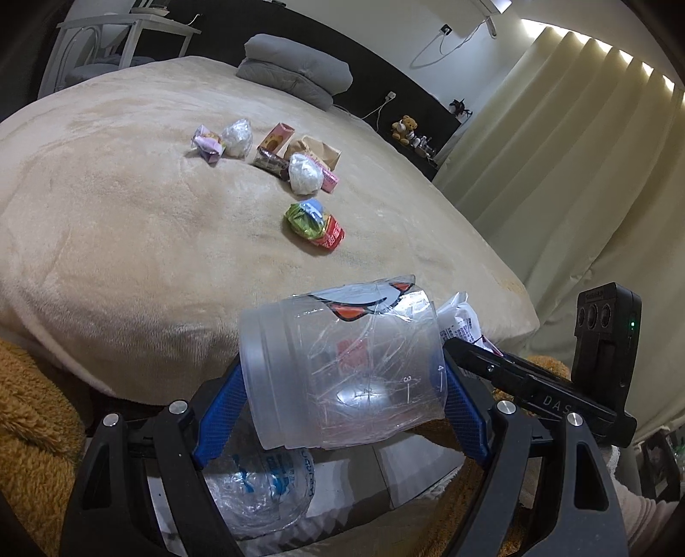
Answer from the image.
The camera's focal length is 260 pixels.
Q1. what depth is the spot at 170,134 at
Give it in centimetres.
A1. 25.2 cm

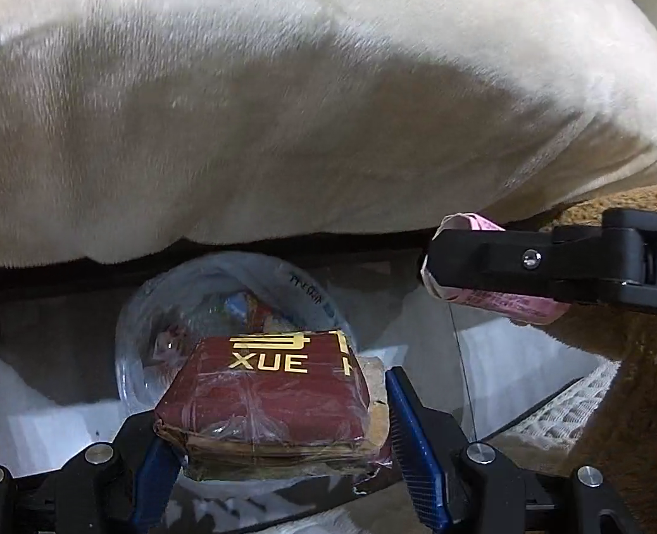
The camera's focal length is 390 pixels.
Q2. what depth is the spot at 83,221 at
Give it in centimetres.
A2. 15.1 cm

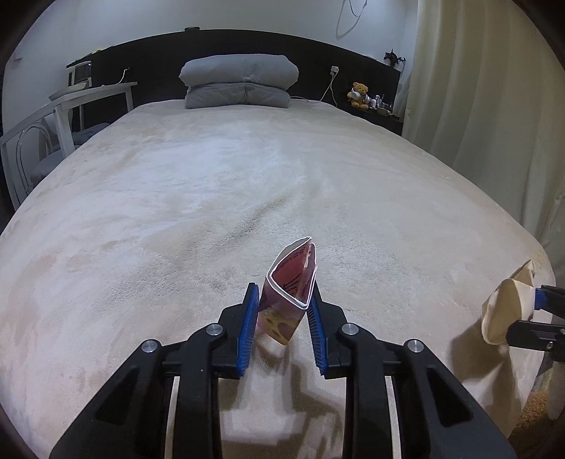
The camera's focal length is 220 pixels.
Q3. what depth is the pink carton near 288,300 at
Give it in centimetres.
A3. 10.3 cm

